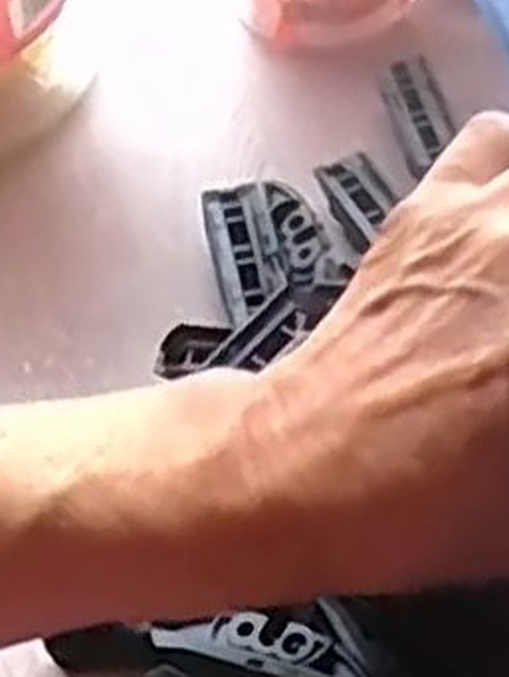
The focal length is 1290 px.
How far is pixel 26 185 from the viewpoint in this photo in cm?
51.4

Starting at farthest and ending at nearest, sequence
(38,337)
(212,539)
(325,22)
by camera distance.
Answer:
(325,22) > (38,337) > (212,539)

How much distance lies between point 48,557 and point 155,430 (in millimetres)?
38

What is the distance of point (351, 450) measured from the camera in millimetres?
286

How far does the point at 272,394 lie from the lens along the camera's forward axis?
306mm

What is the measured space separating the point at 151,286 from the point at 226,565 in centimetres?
21.4

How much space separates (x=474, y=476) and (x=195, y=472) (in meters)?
0.06

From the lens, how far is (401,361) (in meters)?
0.29

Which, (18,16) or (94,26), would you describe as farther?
(94,26)

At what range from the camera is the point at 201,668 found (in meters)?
0.36

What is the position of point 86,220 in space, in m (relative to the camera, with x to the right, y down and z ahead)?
(-0.064, -0.045, 0.506)

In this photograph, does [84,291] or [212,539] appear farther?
[84,291]

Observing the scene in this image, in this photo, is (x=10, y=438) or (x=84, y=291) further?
(x=84, y=291)

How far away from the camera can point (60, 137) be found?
0.54 meters

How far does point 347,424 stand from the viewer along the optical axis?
0.29 m

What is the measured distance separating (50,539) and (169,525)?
1.06 inches

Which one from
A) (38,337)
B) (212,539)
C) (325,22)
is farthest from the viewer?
(325,22)

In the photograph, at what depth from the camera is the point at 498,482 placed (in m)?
0.28

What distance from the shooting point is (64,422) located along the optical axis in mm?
310

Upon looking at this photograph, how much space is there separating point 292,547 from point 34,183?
0.27m

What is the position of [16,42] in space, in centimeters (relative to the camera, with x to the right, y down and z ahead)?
(-8.9, -11.1, 50.5)

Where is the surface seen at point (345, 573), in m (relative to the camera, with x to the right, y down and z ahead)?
(0.021, 0.054, 0.293)

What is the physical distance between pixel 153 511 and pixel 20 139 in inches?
11.02
